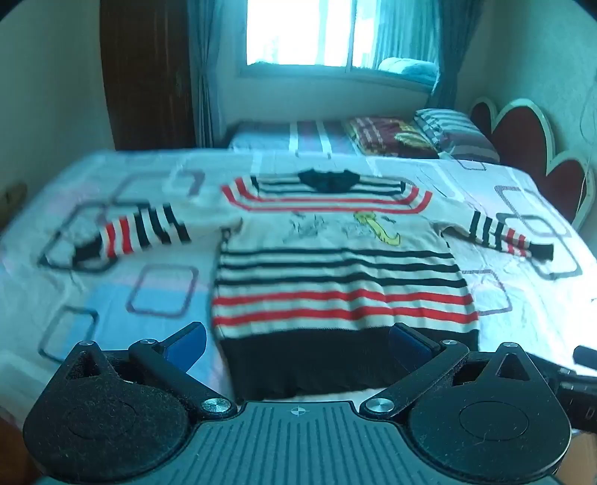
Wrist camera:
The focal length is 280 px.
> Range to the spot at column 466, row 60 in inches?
around 62.0in
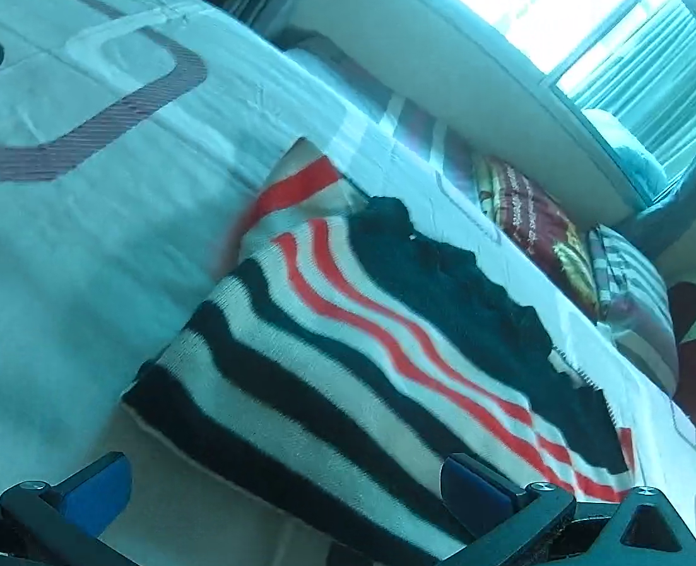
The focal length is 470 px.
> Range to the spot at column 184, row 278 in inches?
around 9.0in
